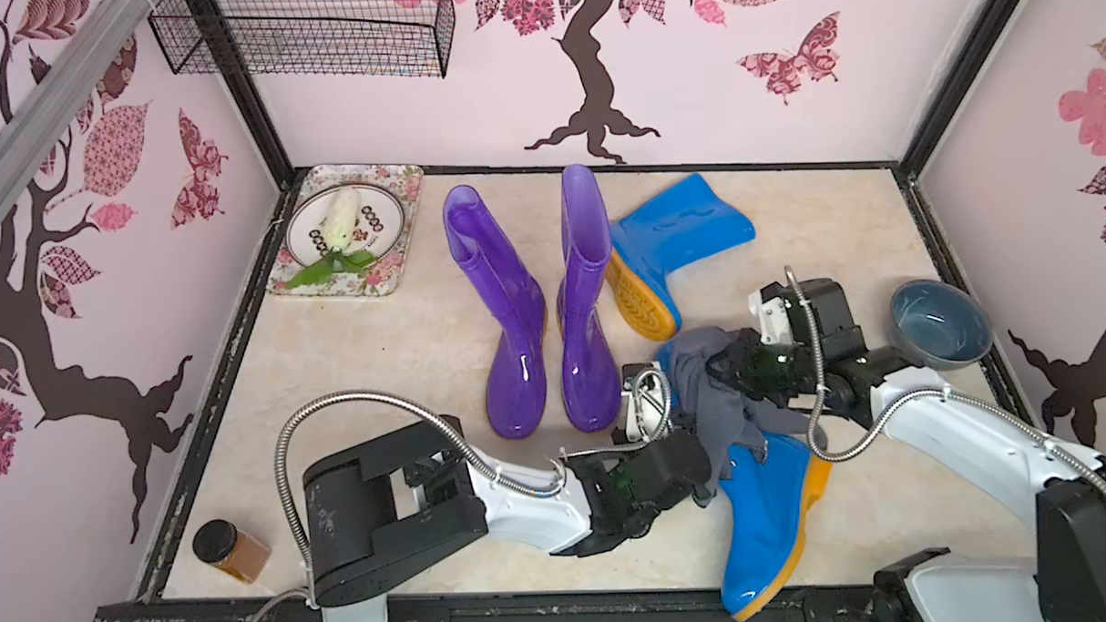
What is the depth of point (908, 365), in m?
0.630
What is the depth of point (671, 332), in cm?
95.3
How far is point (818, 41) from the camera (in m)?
1.105
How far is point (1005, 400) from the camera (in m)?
0.987
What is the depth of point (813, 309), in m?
0.690
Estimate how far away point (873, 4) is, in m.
1.044
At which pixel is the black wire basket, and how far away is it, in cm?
(290, 24), 123.4 cm
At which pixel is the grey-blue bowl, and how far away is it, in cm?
(937, 328), 100.4 cm
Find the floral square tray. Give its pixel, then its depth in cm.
(352, 229), 110.0 cm
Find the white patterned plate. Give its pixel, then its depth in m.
(382, 217), 1.149 m
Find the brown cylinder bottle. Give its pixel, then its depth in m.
(231, 551), 0.731 m
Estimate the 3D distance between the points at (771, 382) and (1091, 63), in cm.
59.6
